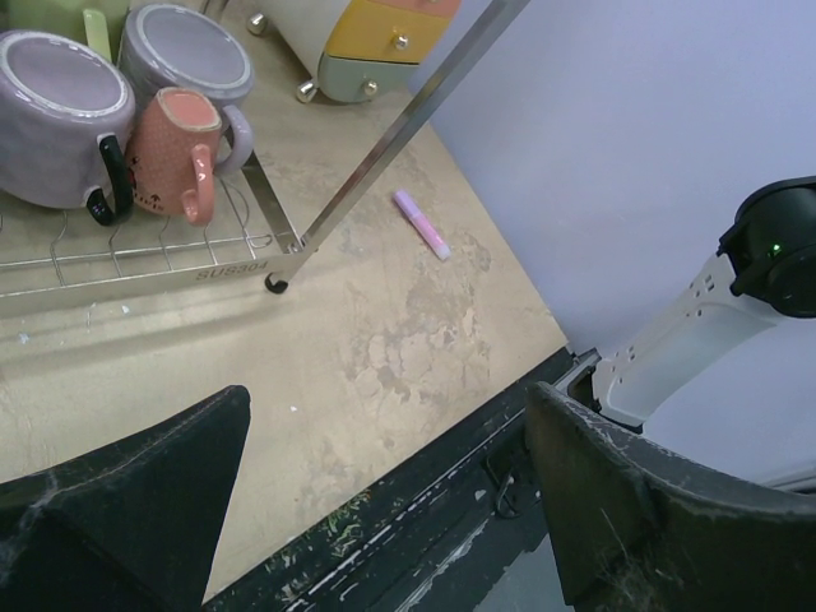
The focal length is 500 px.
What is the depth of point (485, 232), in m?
0.84
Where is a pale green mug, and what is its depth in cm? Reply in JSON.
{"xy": [89, 22], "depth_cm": 36.3}
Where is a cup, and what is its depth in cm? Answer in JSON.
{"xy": [174, 143], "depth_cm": 36.6}
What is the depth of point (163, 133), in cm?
36.2
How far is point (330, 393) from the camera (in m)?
0.49
